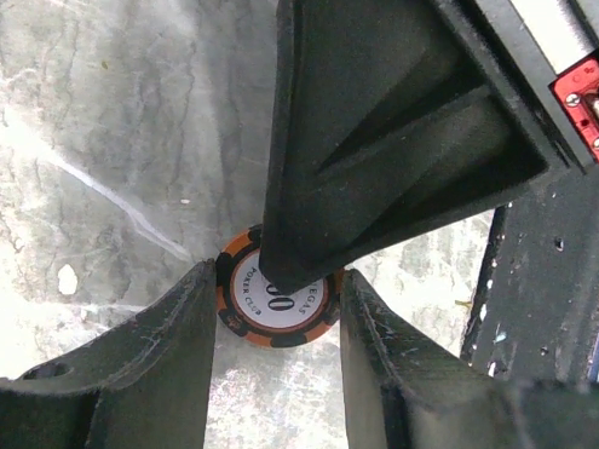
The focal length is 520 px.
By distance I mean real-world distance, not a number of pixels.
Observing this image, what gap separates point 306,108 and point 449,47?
0.107 feet

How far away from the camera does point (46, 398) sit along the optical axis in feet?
0.15

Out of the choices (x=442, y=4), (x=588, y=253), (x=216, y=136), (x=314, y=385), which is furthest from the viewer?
(x=588, y=253)

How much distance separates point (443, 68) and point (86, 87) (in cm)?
9.1

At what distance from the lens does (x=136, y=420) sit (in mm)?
72

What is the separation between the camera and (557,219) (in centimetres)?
19.5

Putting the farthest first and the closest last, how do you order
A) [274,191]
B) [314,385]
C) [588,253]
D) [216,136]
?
[588,253] → [314,385] → [216,136] → [274,191]

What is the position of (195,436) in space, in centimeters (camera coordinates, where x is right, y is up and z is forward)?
(-2.2, -4.5, 11.2)

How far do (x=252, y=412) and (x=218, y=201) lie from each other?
67mm

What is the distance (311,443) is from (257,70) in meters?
0.12

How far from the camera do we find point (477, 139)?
0.11 m

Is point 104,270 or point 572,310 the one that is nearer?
point 104,270

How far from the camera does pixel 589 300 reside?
0.21 metres

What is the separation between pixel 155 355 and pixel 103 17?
0.10 meters

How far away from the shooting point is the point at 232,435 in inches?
6.45

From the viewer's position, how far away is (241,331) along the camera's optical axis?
15.5 centimetres

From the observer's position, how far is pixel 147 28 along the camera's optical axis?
0.14 meters

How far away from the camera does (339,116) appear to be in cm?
11.6

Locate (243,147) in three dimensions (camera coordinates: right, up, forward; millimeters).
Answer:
(-16, 23, 153)

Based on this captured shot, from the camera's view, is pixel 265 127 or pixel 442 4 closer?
pixel 442 4

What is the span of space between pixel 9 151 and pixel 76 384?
0.289 ft

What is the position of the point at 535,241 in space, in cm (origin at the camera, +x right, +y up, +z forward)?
(8.8, -0.6, 19.3)

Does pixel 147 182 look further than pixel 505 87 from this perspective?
Yes
